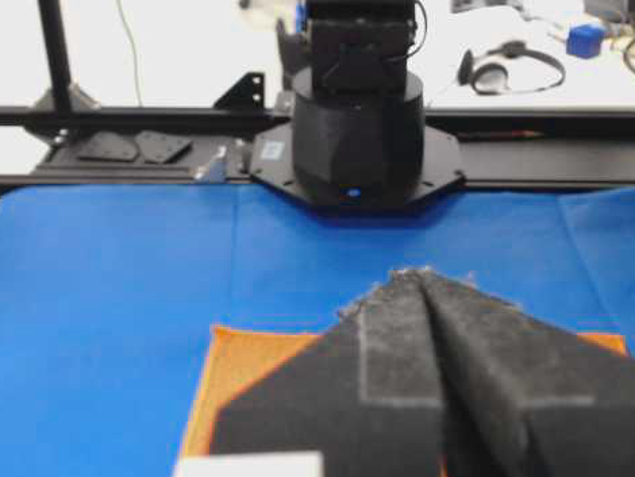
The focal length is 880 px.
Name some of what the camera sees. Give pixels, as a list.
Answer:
- towel (227, 374)

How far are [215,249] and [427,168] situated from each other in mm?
217

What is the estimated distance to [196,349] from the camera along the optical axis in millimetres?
606

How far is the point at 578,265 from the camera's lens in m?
0.70

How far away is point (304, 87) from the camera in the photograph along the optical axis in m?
0.76

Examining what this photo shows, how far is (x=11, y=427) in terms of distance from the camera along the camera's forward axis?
0.54 meters

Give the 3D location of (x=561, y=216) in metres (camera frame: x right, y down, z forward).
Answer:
(0.215, -0.019, 0.771)

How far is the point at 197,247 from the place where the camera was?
723 mm

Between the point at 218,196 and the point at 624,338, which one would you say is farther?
the point at 218,196

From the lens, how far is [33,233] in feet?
2.45

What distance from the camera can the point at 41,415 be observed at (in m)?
0.55

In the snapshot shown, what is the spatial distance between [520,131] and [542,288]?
0.29 m

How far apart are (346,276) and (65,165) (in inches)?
13.02

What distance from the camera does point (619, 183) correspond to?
0.82 m

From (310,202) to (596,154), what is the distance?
0.31m

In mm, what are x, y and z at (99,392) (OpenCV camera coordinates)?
(-141, 100, 569)

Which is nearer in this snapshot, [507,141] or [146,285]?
[146,285]
